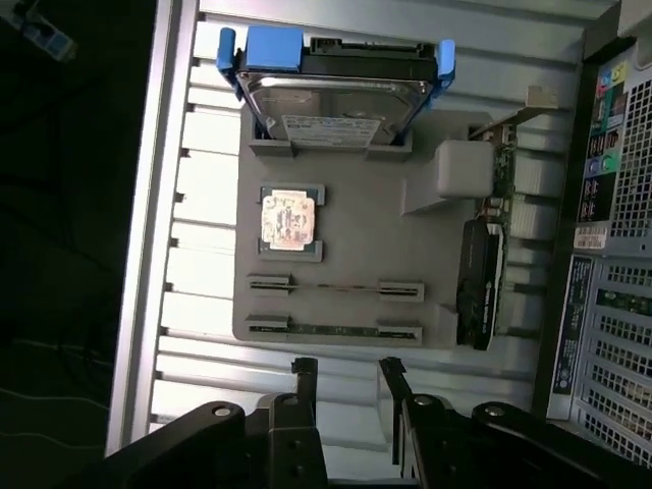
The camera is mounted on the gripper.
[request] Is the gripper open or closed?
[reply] Open
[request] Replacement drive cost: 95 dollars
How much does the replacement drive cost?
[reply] 95 dollars
[request] Checking: how far is the hard drive at (331, 102) from the spot at pixel (401, 356)? No need to be exact.
[reply] About 9 inches
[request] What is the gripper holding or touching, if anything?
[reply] The gripper isn't holding anything.
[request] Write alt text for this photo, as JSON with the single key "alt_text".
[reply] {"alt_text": "Computer parts, including a hard drive with blue clips, set in a grey holder on a ridged metal surface, with black gripper fingers at the bottom edge."}
